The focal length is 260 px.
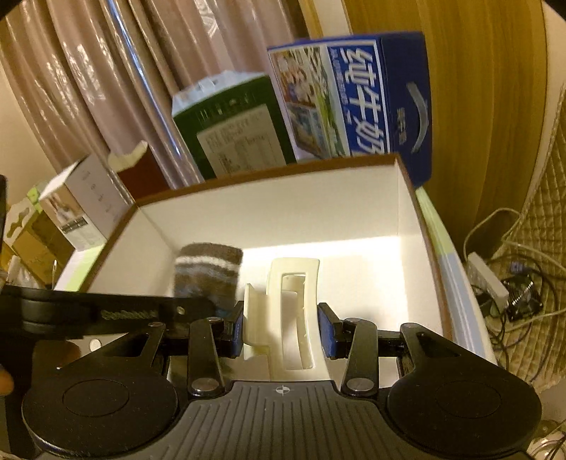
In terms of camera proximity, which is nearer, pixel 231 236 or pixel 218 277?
pixel 218 277

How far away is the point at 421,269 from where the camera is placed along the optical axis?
7.16 inches

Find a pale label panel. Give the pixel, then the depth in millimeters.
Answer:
[241,131], 302 millimeters

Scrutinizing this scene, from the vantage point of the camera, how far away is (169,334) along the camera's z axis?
0.09 m

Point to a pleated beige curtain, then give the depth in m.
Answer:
[88, 71], 0.903 m

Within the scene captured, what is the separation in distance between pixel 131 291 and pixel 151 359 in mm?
296

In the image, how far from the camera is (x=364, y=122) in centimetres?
30.6

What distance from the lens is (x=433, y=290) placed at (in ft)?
0.48

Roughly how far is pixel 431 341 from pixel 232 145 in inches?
11.98

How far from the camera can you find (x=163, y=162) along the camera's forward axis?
1335mm

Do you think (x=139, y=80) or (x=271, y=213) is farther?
(x=139, y=80)

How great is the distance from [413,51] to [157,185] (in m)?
0.46

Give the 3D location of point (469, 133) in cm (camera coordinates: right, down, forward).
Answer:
(39.9, -23.7, 42.3)

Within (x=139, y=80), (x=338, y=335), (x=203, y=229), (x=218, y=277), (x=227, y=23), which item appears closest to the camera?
(x=338, y=335)

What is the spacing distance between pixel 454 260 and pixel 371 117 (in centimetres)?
19.9

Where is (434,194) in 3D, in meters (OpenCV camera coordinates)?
(0.351, -0.117, 0.532)

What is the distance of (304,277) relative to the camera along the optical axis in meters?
0.15

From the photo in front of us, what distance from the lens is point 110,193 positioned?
542 mm

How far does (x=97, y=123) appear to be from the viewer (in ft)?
3.67
